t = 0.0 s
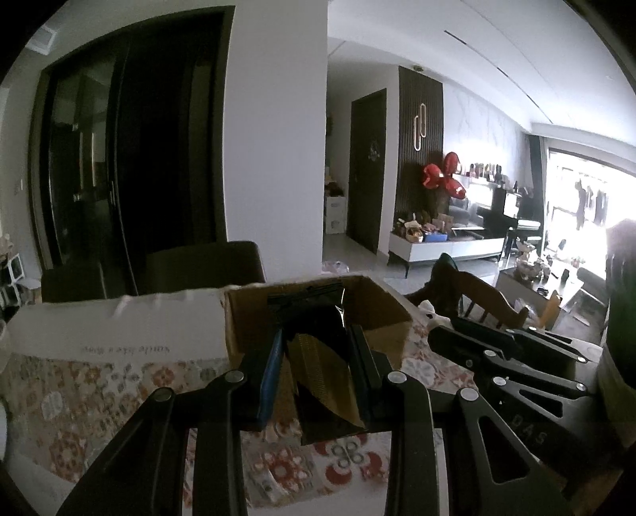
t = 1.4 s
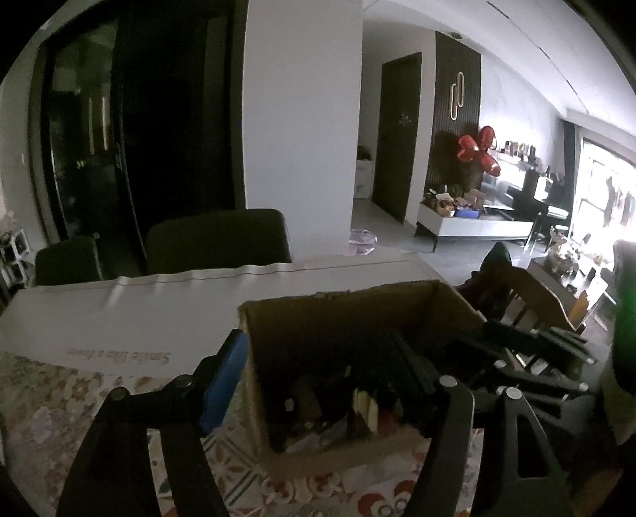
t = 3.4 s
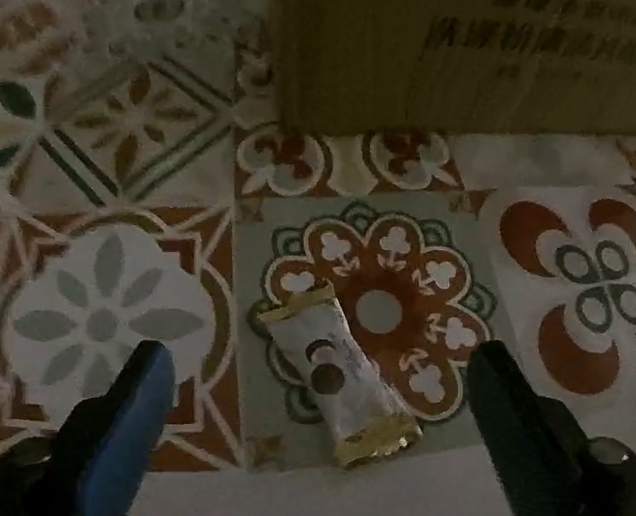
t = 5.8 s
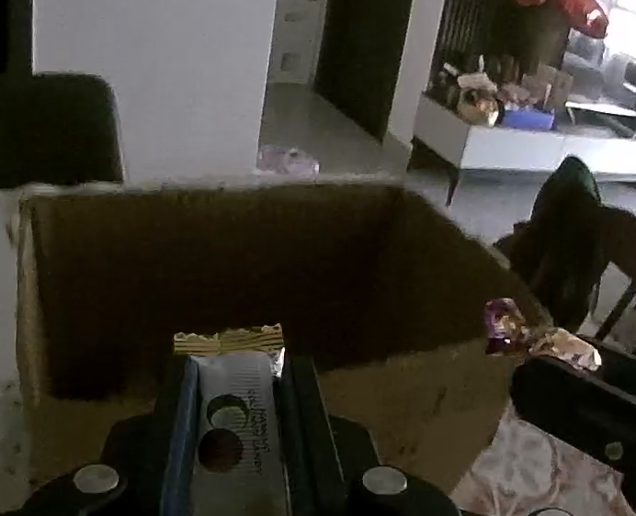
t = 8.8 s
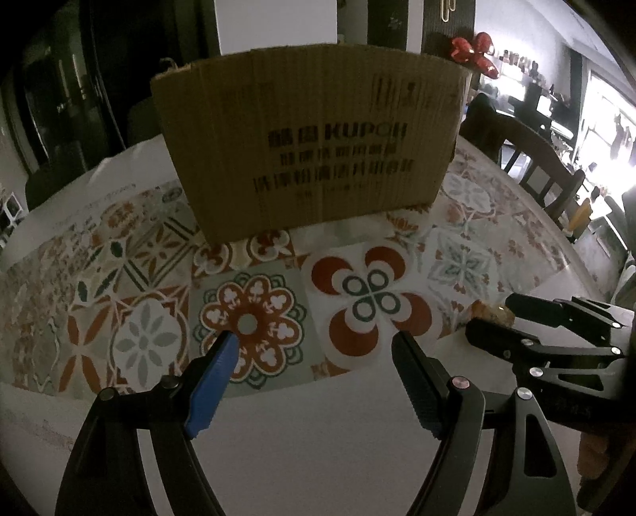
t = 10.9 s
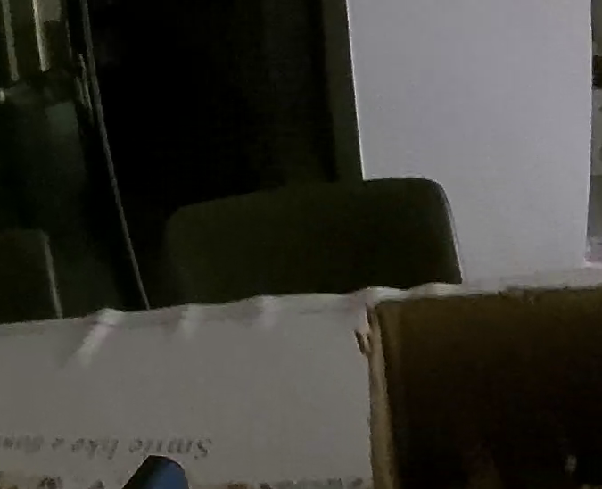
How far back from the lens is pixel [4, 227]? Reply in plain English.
5.5 feet, roughly.
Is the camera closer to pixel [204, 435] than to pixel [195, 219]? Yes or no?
yes
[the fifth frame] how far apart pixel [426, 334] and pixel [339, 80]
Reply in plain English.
0.6 feet or so.
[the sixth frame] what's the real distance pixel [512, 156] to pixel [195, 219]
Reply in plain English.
approx 3.0 feet
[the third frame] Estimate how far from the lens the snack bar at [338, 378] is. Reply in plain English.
Maybe 0.5 feet.
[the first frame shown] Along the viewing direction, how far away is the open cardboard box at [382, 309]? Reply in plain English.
Around 1.2 feet.
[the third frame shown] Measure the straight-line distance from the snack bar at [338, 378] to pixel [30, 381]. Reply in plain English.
Estimated: 0.3 feet.
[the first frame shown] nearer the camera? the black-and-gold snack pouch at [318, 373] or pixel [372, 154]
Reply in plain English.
The black-and-gold snack pouch at [318, 373] is nearer.
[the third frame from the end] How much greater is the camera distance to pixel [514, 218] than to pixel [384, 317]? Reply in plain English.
6.8 feet behind.
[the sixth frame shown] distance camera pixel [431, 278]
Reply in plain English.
2.1 feet.
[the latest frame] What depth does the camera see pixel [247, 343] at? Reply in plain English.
Approximately 1.9 feet.
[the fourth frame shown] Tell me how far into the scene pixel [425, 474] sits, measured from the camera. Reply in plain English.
0.9 feet, roughly.
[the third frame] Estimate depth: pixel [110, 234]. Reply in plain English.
0.6 feet from the camera.
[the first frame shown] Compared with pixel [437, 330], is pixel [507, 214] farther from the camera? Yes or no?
yes
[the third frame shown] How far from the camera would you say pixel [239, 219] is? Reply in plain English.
I'd say 0.6 feet.
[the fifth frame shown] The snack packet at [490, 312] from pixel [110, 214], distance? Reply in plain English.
Estimated: 1.5 feet.
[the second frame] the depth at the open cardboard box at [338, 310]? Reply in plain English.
Roughly 0.8 feet.
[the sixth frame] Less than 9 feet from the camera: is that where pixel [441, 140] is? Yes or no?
yes
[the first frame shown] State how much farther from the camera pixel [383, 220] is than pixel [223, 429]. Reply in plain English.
About 8.9 feet.
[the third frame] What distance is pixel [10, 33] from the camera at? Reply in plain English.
That's 0.8 feet.
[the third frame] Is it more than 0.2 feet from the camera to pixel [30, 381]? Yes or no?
yes
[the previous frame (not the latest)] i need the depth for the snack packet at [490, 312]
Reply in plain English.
Its depth is about 0.5 feet.
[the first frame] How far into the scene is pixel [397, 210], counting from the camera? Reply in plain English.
Looks like 8.2 feet.
